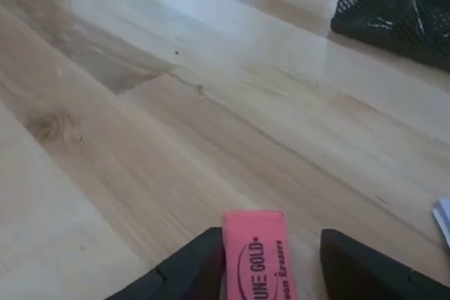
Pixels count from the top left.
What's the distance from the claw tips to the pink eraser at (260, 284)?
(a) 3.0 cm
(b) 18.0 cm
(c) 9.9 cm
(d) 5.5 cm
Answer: a
